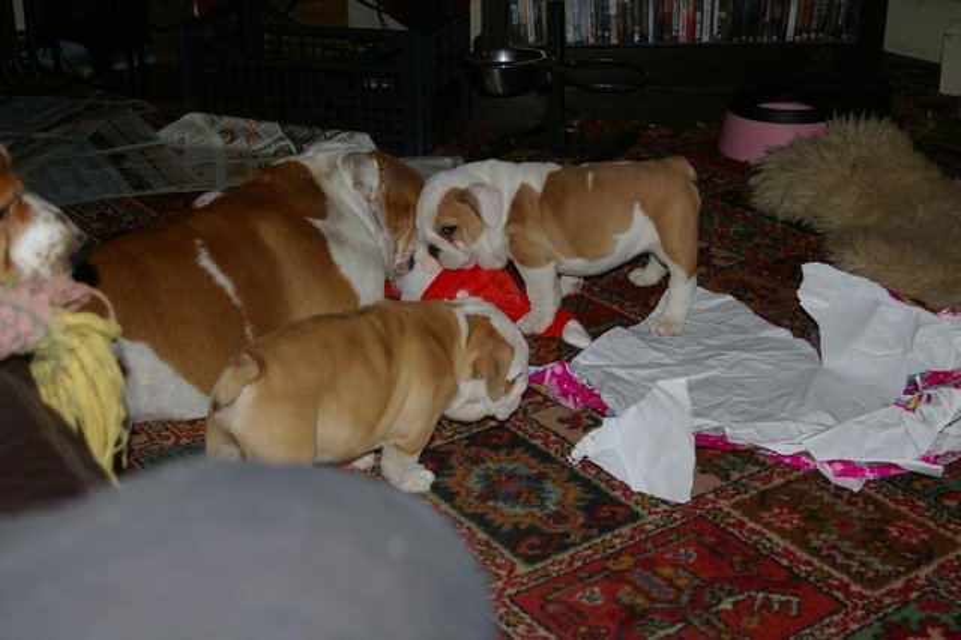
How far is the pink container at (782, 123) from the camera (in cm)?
246.8
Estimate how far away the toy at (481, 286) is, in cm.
179.0
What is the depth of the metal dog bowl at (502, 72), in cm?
242.7
